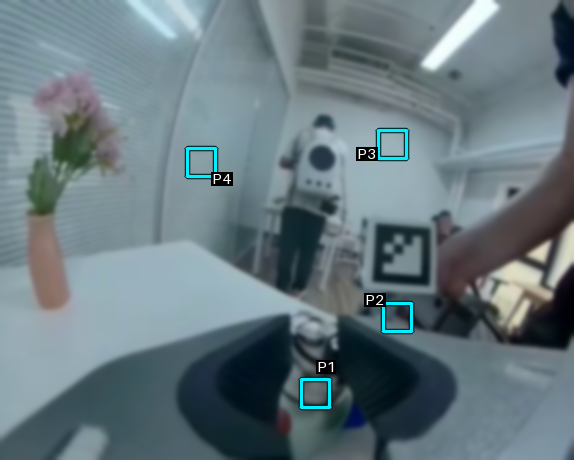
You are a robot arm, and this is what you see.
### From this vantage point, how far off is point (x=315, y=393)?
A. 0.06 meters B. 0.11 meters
B

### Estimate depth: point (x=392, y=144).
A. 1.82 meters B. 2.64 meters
B

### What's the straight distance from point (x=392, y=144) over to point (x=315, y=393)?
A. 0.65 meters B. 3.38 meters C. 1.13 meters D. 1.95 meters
B

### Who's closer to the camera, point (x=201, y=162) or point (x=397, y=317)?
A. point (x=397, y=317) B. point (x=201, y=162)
A

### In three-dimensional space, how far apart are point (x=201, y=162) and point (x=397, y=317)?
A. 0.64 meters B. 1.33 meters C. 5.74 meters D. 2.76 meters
B

